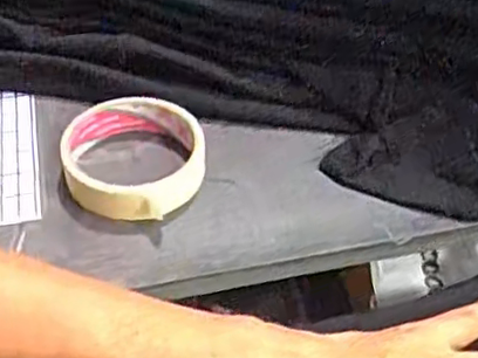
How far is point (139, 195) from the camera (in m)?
0.423
